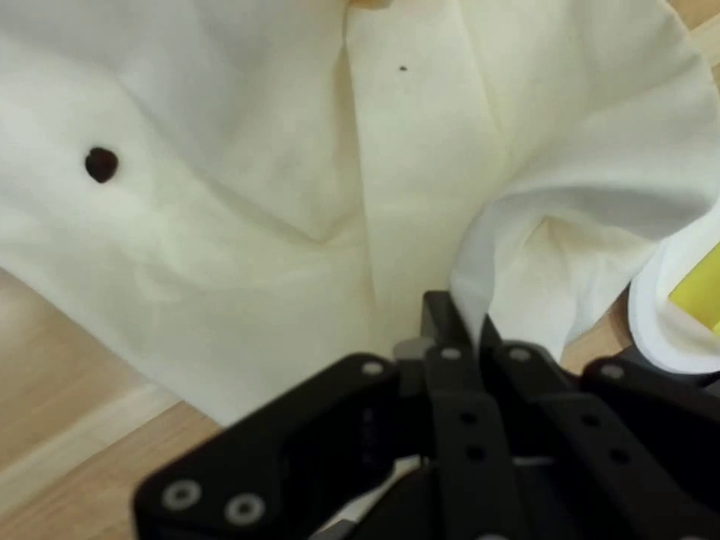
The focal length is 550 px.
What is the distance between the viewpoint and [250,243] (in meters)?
0.237

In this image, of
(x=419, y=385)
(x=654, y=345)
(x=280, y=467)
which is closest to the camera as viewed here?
(x=280, y=467)

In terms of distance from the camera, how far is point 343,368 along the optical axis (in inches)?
4.66

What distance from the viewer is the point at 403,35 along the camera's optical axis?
0.211 meters

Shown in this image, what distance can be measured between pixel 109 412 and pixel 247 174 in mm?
164

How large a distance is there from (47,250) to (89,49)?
3.21 inches

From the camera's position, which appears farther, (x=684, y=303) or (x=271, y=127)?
(x=684, y=303)

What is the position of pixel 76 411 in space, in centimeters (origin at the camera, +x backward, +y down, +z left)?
(-29.0, 7.5, 15.0)

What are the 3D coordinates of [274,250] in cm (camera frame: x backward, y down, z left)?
(-23.7, -0.8, 3.7)

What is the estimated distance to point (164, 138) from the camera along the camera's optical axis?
21.9cm

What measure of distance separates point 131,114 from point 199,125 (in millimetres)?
26

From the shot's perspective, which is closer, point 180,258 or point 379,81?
point 379,81

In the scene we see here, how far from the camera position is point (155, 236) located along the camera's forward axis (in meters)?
0.233

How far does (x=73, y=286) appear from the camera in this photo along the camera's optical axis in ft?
0.752

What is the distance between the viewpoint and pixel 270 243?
0.237 m

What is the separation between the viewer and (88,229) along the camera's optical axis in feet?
0.744

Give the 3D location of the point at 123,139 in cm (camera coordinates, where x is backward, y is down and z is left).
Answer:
(-21.8, -5.2, 9.4)

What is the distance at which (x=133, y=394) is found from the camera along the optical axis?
296 mm

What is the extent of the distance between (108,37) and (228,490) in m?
0.180

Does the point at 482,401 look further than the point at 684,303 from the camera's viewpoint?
No

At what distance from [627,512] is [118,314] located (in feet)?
0.697

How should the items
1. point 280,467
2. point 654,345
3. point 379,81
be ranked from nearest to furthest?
point 280,467 → point 379,81 → point 654,345

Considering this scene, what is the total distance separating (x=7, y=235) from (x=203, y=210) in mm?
77
